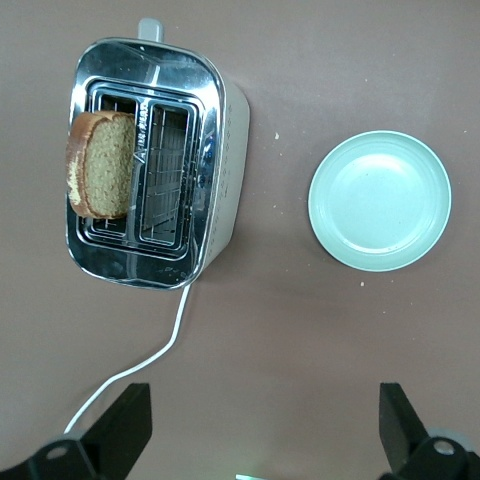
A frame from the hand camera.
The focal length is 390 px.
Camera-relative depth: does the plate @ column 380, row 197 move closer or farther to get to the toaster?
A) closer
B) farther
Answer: A)
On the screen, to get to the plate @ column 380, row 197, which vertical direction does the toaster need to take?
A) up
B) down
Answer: B)
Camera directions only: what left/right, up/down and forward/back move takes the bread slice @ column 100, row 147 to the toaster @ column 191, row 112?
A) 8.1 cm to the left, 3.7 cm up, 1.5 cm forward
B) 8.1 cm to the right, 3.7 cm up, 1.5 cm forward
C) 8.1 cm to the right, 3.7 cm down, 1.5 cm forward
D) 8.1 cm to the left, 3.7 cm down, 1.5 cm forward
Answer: B)
